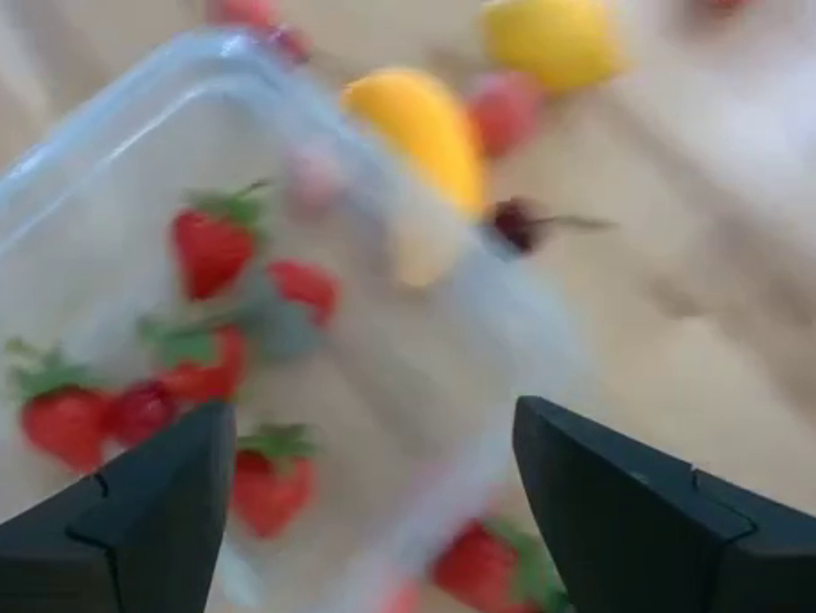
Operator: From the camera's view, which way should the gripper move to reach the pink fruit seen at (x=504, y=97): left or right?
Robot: right
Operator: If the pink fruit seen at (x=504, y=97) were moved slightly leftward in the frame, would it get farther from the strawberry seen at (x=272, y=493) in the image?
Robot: no
